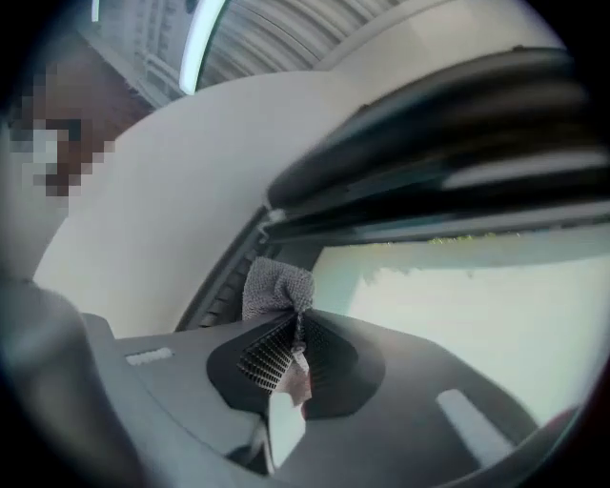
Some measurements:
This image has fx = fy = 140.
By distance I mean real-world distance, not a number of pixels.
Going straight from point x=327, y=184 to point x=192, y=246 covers 20 cm.
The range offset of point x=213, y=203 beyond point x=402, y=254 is 9 cm.
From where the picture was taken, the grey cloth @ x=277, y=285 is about 10 cm away.
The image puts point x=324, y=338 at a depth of 8 cm.
